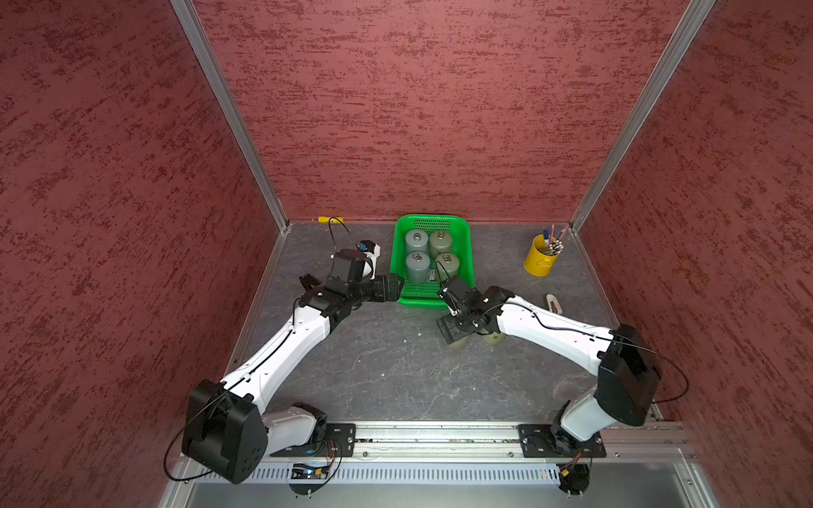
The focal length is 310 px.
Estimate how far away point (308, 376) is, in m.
0.858
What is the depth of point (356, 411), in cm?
80.2
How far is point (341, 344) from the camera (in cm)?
91.4
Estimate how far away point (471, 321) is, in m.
0.610
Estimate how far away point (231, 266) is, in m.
0.932
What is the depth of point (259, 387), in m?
0.427
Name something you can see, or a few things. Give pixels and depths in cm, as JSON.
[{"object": "yellow metal pencil bucket", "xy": [537, 263], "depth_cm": 101.8}, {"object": "grey tea canister", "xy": [416, 240], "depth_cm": 105.9}, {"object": "green plastic basket", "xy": [458, 226], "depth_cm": 111.1}, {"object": "bundle of pencils", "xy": [552, 246], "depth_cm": 94.1}, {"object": "aluminium base rail", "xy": [463, 454], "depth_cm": 74.4}]
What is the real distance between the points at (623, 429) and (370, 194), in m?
1.047
